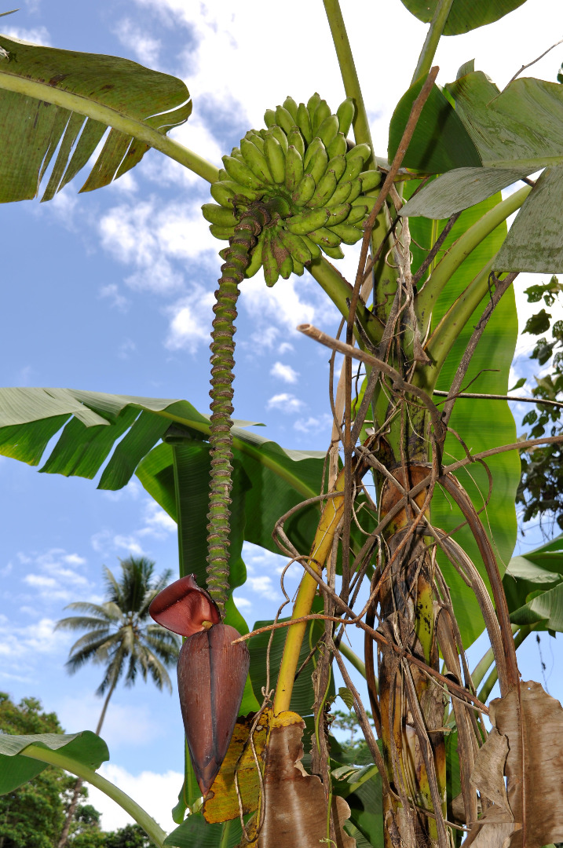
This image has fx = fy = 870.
Report the depth value at the green banana seen at (268,261).

About 1.61 m

Work out how far the banana bunch seen at (296,187) is from the camera's viewpoint.

About 1.52 m

Check whether the distance from the camera to the surface at (393,702) is below 2 m.

Yes

Tell me the distance from the viewpoint to the surface at (180,597).

About 1.20 m

The surface at (502,118) is how far from the camera?

About 1.47 m

Range to the surface at (111,77)?

About 1.88 m

